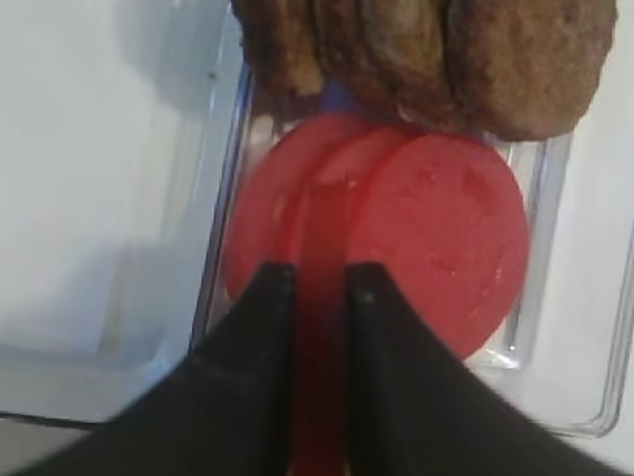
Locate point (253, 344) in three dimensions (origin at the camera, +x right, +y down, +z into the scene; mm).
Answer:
(-7, 12, 92)

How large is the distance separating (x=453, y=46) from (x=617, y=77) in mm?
106

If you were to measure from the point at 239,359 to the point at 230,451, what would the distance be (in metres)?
0.021

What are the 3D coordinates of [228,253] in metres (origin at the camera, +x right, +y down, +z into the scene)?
(-0.026, 0.004, 0.223)

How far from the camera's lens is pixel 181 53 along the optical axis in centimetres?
25.4

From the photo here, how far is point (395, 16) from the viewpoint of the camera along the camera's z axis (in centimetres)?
19.9

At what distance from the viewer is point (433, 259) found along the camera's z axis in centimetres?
24.8

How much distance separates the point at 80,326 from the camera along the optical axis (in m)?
0.261

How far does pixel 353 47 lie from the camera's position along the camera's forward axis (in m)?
0.211

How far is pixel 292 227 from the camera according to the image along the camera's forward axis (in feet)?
0.710

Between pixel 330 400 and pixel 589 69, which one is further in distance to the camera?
pixel 589 69

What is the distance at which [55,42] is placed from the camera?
248 mm

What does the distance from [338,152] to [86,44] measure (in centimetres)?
9.5

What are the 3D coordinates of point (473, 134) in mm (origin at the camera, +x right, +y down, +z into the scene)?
(52, -34, 251)

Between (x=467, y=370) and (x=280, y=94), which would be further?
(x=280, y=94)

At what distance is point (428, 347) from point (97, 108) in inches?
7.55

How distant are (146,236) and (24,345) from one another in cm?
5.3

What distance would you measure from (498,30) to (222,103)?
0.322ft

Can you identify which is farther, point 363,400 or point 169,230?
point 169,230

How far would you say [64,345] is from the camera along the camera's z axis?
261mm

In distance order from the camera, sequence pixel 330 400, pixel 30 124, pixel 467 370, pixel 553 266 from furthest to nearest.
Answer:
pixel 553 266 → pixel 30 124 → pixel 330 400 → pixel 467 370

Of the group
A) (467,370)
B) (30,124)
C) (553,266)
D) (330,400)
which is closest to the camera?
(467,370)

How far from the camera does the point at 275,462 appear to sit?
0.092 meters
